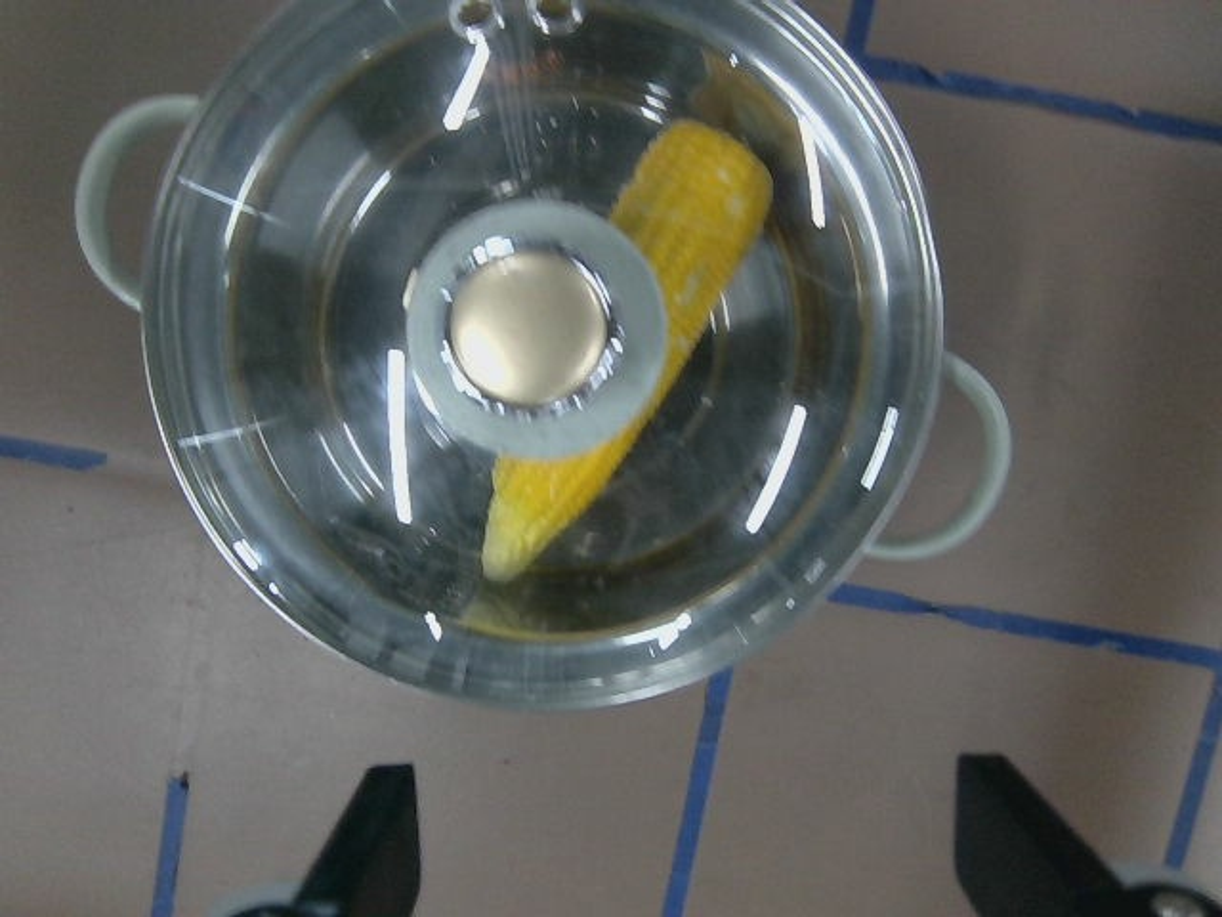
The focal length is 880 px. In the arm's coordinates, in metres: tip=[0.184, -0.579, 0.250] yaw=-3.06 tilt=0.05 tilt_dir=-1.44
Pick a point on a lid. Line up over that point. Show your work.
Lid: at (545, 297)
Going straight down, the gripper lands at: (654, 619)
Error right in the image ~ -0.026 m
Error up in the image ~ 0.095 m
Image right, in the arm's axes = (cos(yaw), sin(yaw)) = (cos(-3.06), sin(-3.06)) = (-0.997, -0.082)
Image up, in the arm's axes = (-sin(yaw), cos(yaw)) = (0.082, -0.997)
Move = error right * image right + error up * image up = -0.026 * (-0.997, -0.082) + 0.095 * (0.082, -0.997) = (0.034, -0.093) m
New position = tip + move = (0.184, -0.579) + (0.034, -0.093) = (0.218, -0.672) m
Distance to move = sqrt(0.034**2 + (-0.093)**2) = 0.099 m
Lined up before the move (within 0.02 m)? 0.099 >= 0.02, so no
